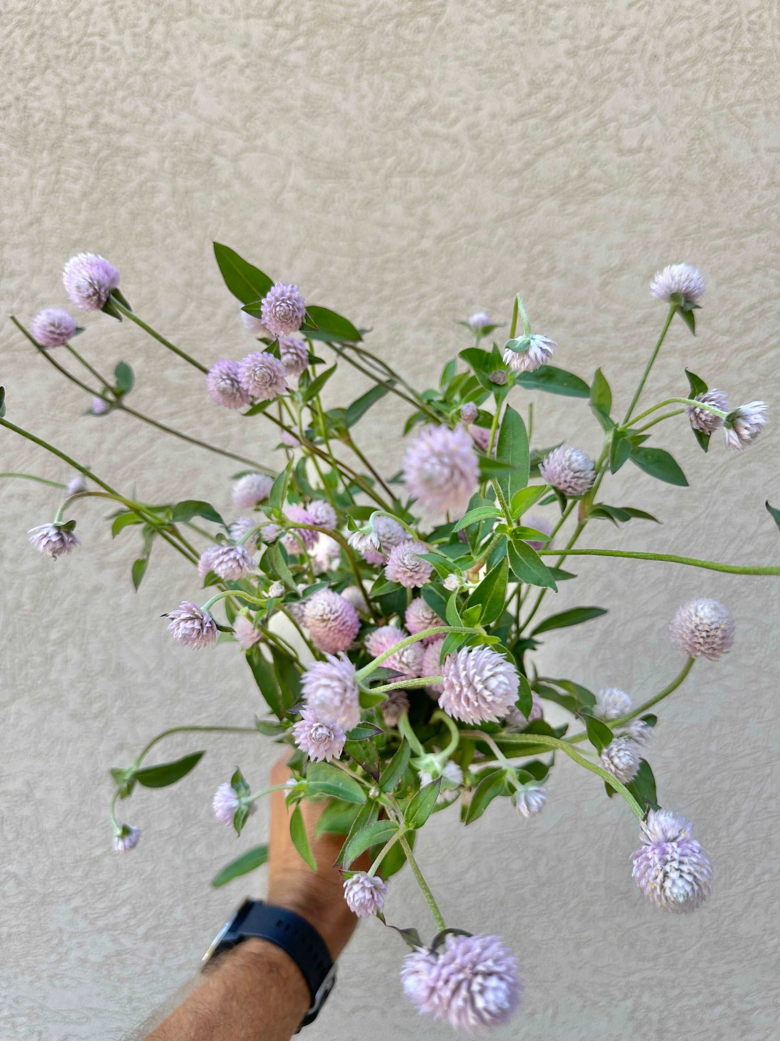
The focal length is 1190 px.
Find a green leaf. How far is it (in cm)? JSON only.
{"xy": [569, 618], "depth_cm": 52.4}
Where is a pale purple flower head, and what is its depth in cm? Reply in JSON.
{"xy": [464, 982], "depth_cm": 34.8}
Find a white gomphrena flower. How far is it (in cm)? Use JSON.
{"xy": [672, 864], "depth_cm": 38.5}
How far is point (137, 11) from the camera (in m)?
0.68
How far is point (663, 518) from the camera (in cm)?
70.7
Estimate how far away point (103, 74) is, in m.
0.68
